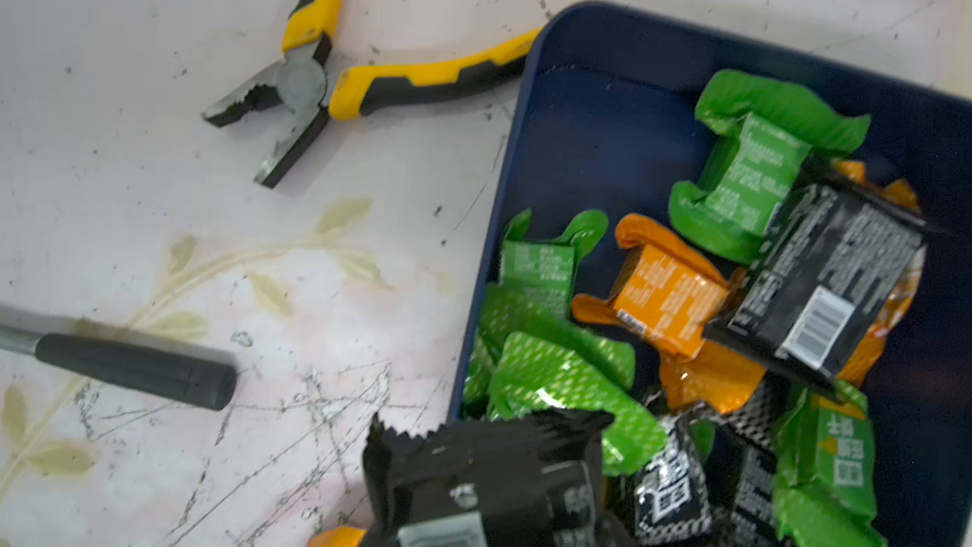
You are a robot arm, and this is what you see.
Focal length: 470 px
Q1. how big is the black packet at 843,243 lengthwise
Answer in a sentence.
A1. Judging from the image, the black packet at 843,243 is about 0.076 m long.

